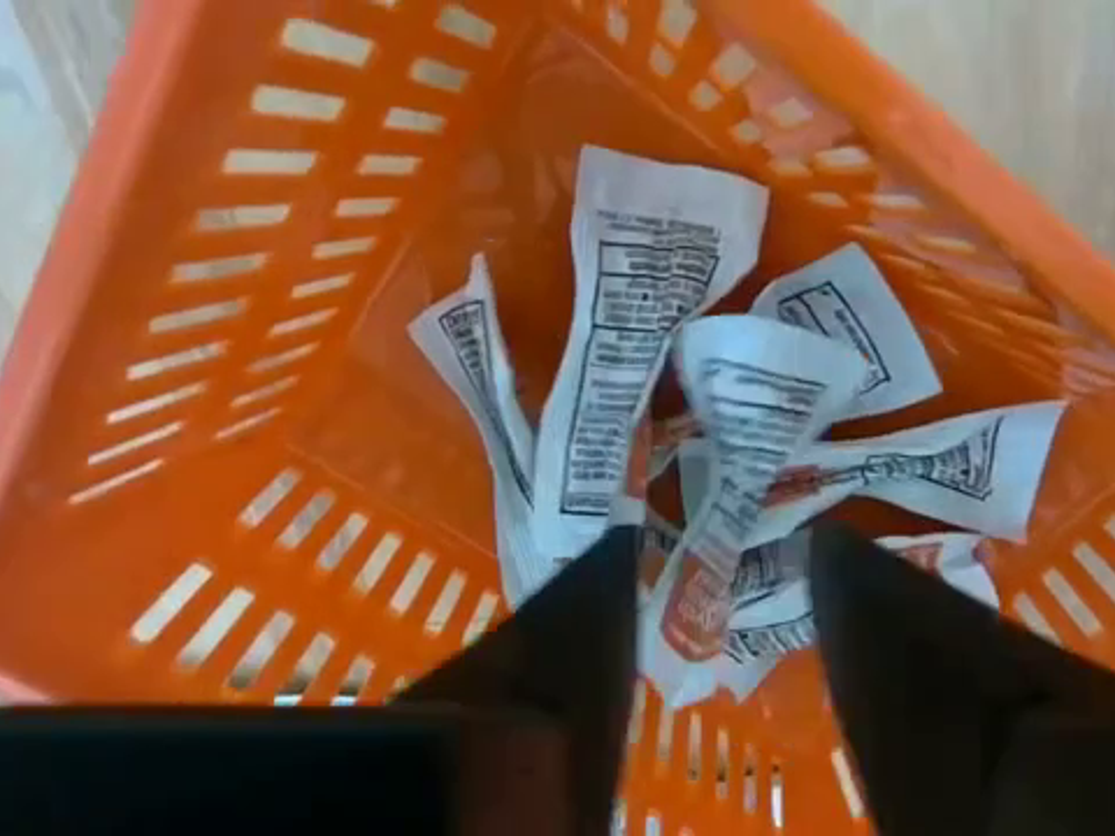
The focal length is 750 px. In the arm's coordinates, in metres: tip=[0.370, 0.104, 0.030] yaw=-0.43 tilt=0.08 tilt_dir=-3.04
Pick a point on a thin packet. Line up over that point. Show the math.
Thin packet: at (721, 577)
Where the gripper would land: (720, 529)
Error right in the image ≈ 0.001 m
Error up in the image ≈ -0.009 m
Image right, in the arm's axes = (cos(yaw), sin(yaw)) = (cos(-0.43), sin(-0.43)) = (0.909, -0.417)
Image up, in the arm's axes = (-sin(yaw), cos(yaw)) = (0.417, 0.909)
Move = error right * image right + error up * image up = 0.001 * (0.909, -0.417) + (-0.009) * (0.417, 0.909) = (-0.003, -0.009) m
New position = tip + move = (0.370, 0.104) + (-0.003, -0.009) = (0.367, 0.095) m
Length of the move = sqrt((-0.003)^2 + (-0.009)^2) = 0.009 m
Lined up to begin with (within 0.02 m)? 0.009 < 0.02, so yes
